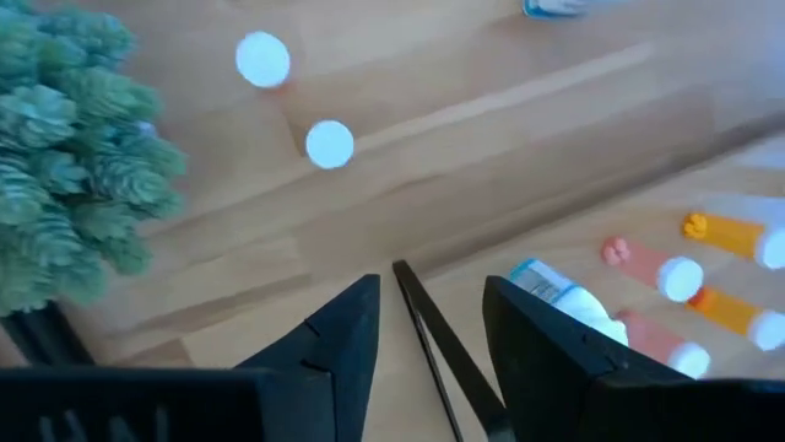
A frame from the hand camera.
**What is the distance between the small pink bottle seen at (655,341) and the white cap seen at (680,276), measured point to point? A rough figure will do.**
77 mm

**Which is closer: the white cap seen at (680,276), the small pink bottle seen at (655,341)?**
The white cap

**Width of the white cap seen at (680,276) please. A rough figure will do.**
28 mm

